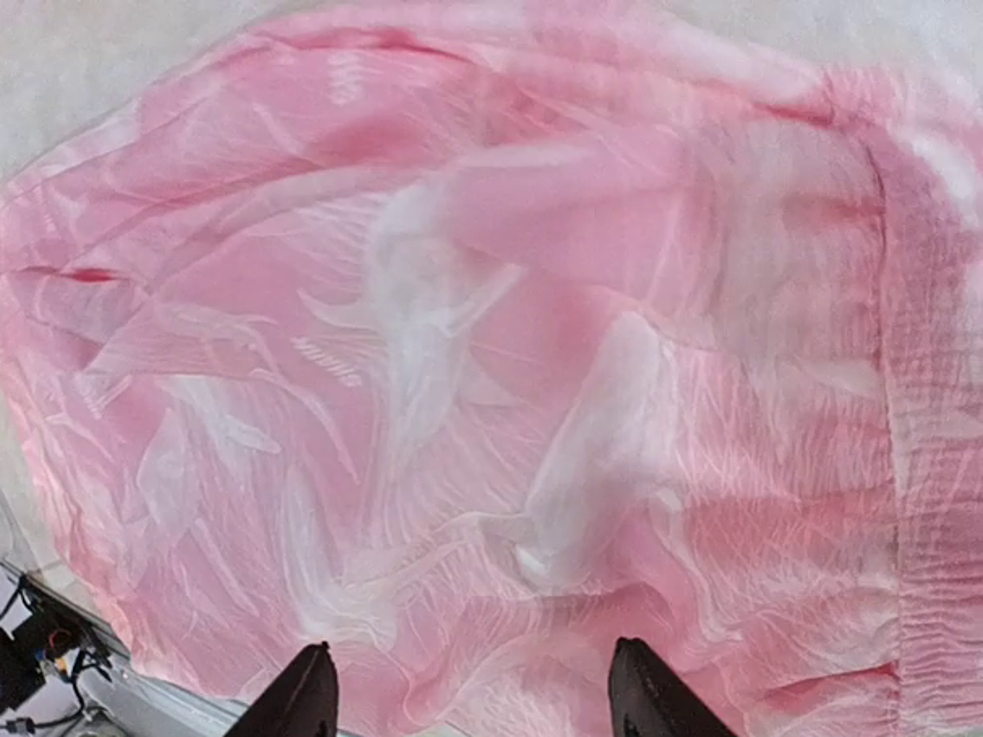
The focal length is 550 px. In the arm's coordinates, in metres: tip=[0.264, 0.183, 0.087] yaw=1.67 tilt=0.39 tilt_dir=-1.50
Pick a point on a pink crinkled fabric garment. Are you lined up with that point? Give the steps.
Pink crinkled fabric garment: pixel (344, 379)
Going straight down, the gripper lands at: (571, 464)
Error right in the picture ≈ -0.077 m
Error up in the picture ≈ 0.017 m
Picture right, in the arm's axes = (cos(yaw), sin(yaw)) = (cos(1.67), sin(1.67)) = (-0.099, 0.995)
Picture up, in the arm's axes = (-sin(yaw), cos(yaw)) = (-0.995, -0.099)
Move = error right * picture right + error up * picture up = -0.077 * (-0.099, 0.995) + 0.017 * (-0.995, -0.099) = (-0.009, -0.078) m
Target = tip + move = (0.264, 0.183) + (-0.009, -0.078) = (0.255, 0.105) m
Distance to move = sqrt((-0.009)^2 + (-0.078)^2) = 0.079 m
Lined up (within 0.02 m)? 0.079 >= 0.02, so no
